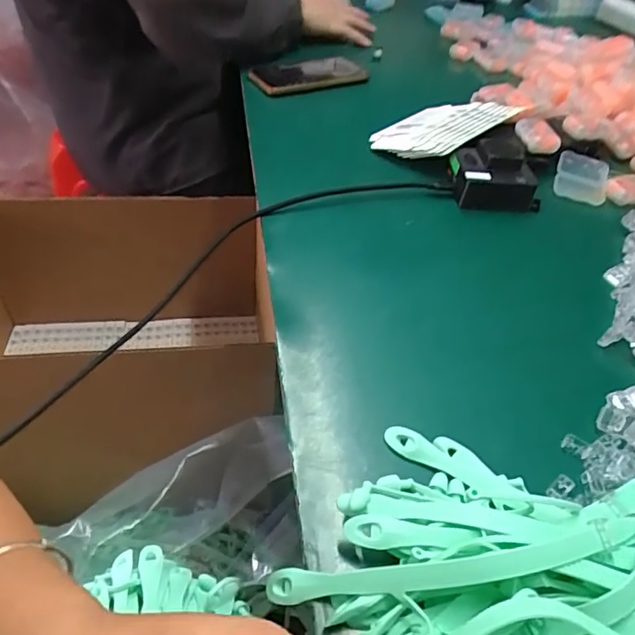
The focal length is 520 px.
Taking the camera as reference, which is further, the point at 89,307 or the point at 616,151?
the point at 89,307

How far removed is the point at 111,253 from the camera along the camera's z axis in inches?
36.69

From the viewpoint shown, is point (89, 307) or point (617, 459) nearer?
point (617, 459)

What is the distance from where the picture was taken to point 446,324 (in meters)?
0.425

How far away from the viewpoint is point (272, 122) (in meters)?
0.738

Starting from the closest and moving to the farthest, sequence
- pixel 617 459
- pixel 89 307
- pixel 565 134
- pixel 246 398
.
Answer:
pixel 617 459 < pixel 565 134 < pixel 246 398 < pixel 89 307

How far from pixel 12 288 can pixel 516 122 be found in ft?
3.049

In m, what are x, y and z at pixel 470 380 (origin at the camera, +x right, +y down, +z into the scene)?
(0.115, 0.048, 0.391)

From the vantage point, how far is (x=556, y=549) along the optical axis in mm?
254

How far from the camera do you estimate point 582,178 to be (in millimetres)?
577

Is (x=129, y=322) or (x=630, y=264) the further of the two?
(x=129, y=322)

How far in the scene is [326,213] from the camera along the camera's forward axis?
19.86 inches

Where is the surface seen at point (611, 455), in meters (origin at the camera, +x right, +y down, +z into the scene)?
(0.196, 0.092, 0.345)

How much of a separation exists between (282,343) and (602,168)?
43.9 cm

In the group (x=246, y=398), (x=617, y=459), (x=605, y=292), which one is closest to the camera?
(x=617, y=459)

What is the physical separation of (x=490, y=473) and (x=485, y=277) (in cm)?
19.5

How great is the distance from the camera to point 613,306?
0.448 m

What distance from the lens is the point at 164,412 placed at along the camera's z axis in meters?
0.722

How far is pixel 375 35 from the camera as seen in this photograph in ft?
2.521

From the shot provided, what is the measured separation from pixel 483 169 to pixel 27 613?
501 mm

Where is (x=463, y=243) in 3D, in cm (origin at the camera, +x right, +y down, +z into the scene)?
(13.7, -6.9, 48.8)

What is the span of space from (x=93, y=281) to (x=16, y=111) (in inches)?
35.84

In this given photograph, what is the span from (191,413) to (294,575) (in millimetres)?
472
